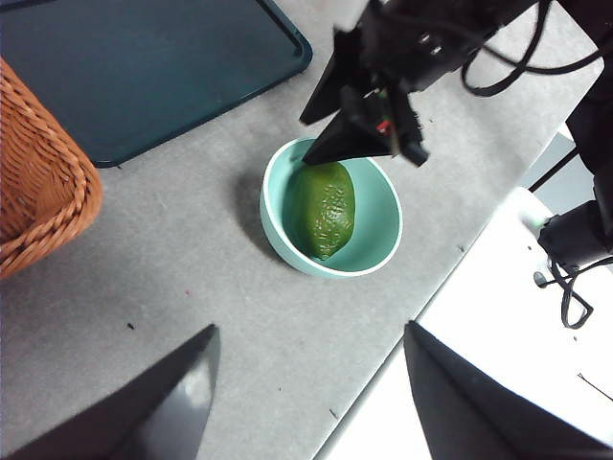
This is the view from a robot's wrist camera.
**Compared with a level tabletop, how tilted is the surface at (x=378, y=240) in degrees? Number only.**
65

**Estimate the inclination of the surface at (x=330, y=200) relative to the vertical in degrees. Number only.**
81

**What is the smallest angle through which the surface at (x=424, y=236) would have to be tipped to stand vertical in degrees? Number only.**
90

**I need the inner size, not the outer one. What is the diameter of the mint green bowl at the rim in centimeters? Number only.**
11

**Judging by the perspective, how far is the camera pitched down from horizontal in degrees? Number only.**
56

